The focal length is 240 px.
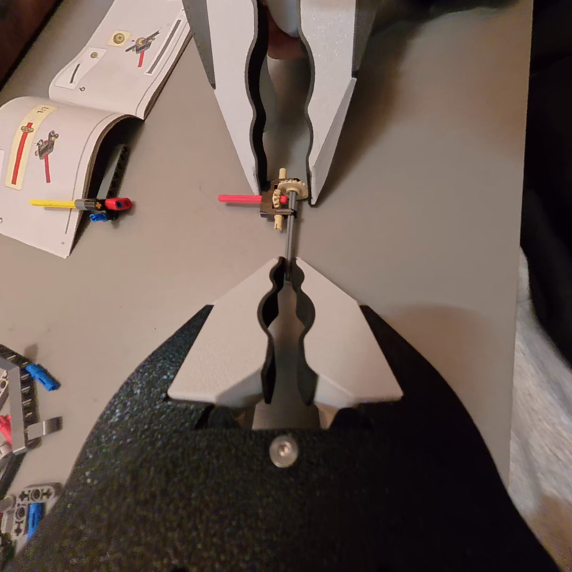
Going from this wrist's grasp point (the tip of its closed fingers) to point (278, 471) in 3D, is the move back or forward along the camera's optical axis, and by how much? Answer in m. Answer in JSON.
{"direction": "back", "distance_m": 0.106}

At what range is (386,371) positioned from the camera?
0.233ft

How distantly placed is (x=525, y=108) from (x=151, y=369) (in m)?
0.259

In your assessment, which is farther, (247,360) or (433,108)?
(433,108)

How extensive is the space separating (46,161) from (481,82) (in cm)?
31.8

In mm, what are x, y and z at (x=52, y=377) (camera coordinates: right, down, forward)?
(-151, 59, 155)

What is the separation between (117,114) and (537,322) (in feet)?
1.110

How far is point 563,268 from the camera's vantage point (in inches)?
5.75

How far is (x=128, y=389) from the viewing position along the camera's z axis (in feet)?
0.215

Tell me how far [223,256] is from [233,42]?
0.365 feet

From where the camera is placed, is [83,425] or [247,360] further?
[83,425]

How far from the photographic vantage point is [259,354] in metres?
0.076

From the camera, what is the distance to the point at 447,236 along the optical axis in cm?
14.5

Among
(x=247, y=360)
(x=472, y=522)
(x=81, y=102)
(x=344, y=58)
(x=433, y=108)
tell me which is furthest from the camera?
(x=81, y=102)

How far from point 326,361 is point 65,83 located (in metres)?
0.325

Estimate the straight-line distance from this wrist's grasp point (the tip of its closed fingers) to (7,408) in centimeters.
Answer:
20.1

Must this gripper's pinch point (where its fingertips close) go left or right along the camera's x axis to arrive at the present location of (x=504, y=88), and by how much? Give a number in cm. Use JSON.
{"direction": "right", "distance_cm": 14.9}

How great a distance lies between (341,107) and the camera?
12.5 centimetres

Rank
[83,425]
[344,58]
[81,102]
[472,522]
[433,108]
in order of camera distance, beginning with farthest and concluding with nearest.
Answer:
[81,102]
[433,108]
[83,425]
[344,58]
[472,522]

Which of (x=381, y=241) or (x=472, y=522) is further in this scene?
(x=381, y=241)

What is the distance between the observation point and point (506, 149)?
154 mm

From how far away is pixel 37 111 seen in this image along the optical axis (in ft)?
0.613

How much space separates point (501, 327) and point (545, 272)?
2.46 inches

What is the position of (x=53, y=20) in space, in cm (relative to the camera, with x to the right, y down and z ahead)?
(-24.2, -27.6, 24.9)

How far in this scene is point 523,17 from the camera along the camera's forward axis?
175 millimetres

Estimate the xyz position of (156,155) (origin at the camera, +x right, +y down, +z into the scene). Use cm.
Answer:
(-10.2, -10.3, 18.9)

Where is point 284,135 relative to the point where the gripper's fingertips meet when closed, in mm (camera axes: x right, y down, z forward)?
(-1, -97, 26)
